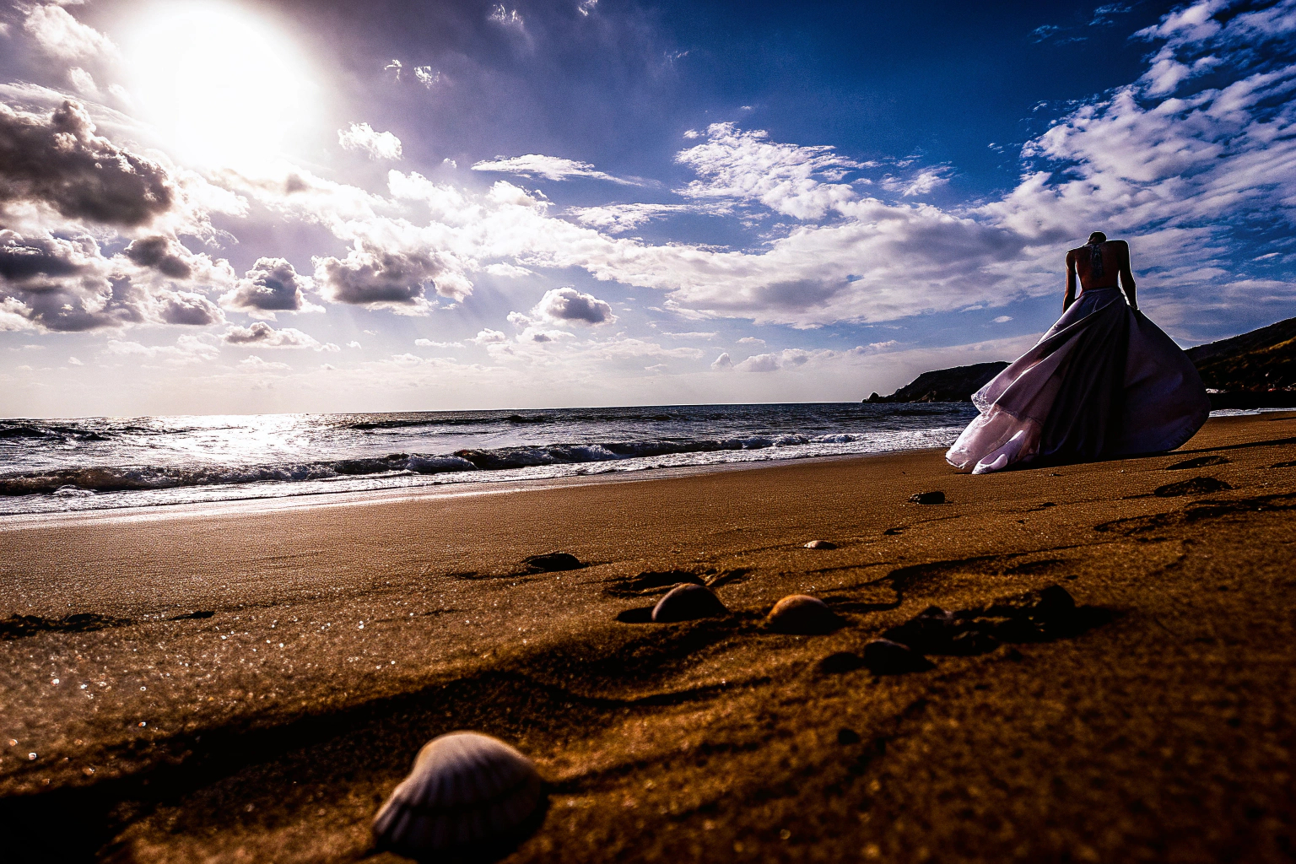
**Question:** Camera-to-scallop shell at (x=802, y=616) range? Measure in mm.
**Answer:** 382 millimetres

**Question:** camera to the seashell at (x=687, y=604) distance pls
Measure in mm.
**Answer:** 417 millimetres

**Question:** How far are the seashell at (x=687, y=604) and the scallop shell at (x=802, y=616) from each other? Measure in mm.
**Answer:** 71 millimetres

